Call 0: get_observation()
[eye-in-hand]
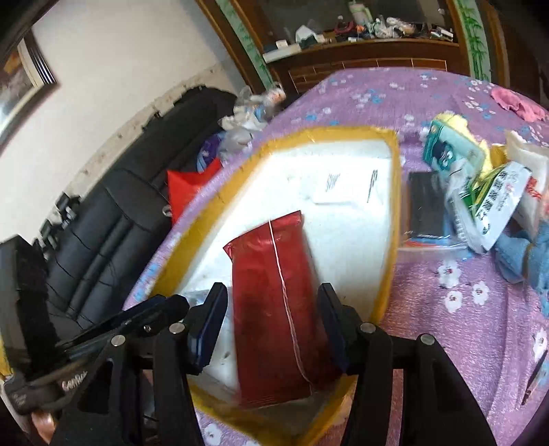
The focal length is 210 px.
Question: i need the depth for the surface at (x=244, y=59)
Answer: 1146 millimetres

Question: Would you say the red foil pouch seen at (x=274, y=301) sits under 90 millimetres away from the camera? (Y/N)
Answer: N

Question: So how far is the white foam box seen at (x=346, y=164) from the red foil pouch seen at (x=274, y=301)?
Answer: 172 millimetres

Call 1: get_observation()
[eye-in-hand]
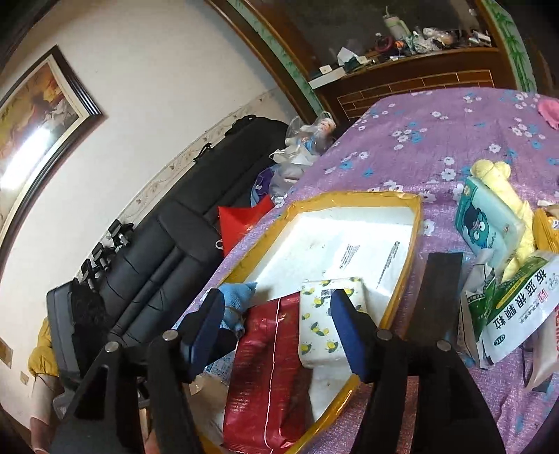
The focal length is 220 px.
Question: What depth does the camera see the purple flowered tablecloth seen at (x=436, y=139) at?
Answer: 256 millimetres

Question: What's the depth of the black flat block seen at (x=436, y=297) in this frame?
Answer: 116 millimetres

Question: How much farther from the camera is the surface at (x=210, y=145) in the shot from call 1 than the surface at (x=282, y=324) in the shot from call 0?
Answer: 1082 millimetres

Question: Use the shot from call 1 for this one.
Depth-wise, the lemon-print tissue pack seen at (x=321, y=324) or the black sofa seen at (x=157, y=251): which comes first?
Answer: The lemon-print tissue pack

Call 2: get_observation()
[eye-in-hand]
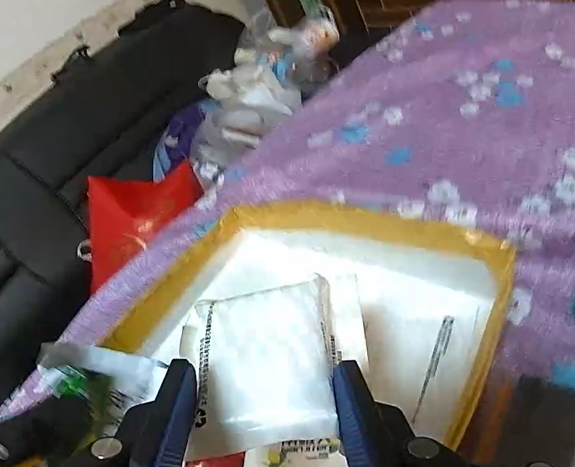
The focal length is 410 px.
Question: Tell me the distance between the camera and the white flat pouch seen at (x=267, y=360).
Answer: 129 millimetres

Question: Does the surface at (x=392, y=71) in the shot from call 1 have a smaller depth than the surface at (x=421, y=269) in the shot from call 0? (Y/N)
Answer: N

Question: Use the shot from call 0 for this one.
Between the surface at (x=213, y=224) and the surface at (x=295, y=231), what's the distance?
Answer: 107 millimetres

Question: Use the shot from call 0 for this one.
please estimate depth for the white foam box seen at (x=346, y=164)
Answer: 225 millimetres

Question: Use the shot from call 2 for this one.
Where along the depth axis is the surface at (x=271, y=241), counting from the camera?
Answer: 265 millimetres

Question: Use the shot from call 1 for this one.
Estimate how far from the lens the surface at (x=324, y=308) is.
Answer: 165 millimetres

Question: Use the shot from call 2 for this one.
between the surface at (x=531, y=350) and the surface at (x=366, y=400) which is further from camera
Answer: The surface at (x=531, y=350)

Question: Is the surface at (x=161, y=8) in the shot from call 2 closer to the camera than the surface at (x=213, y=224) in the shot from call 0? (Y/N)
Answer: N

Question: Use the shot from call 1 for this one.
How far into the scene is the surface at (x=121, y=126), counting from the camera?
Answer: 912 millimetres

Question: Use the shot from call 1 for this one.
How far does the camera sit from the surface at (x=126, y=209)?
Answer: 1016 millimetres

